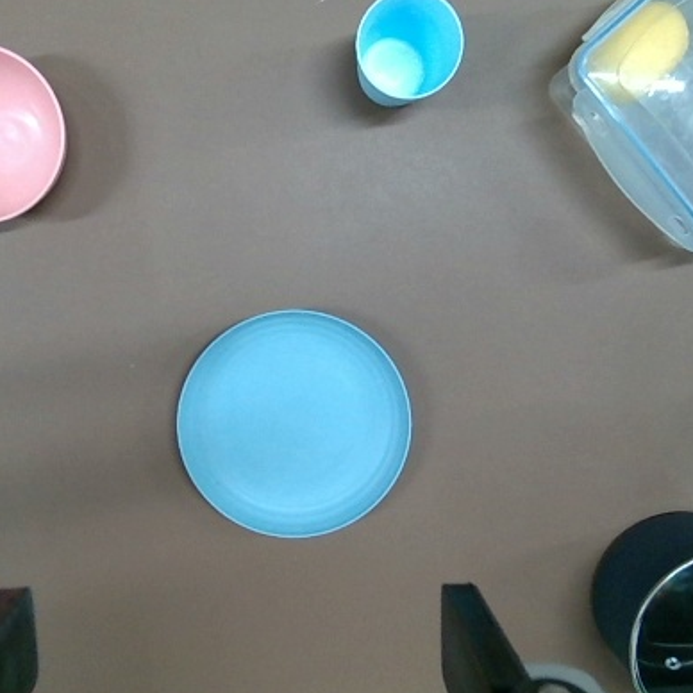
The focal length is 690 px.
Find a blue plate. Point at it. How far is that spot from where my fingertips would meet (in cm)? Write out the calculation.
Where the fingertips would meet: pixel (241, 595), depth ≈ 16.4 cm
Blue plate: pixel (295, 429), depth ≈ 60.6 cm
Forward = object depth - fingertip depth = 60.6 - 16.4 = 44.2 cm
Right of the fingertips ≈ 1.9 cm
Down from the fingertips ≈ 1.5 cm
Straight-line distance = sqrt(forward^2 + right^2 + down^2) = sqrt(44.2^2 + 1.9^2 + 1.5^2) = 44.3 cm
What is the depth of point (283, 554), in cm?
62.7
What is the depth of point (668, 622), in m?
0.600
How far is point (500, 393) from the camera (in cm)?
60.6
